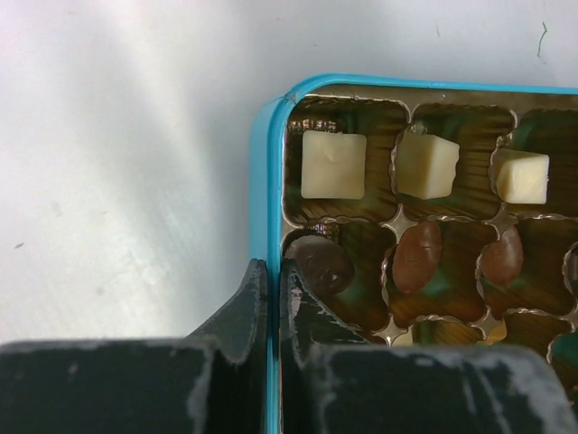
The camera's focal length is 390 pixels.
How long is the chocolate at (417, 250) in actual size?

3.4 centimetres

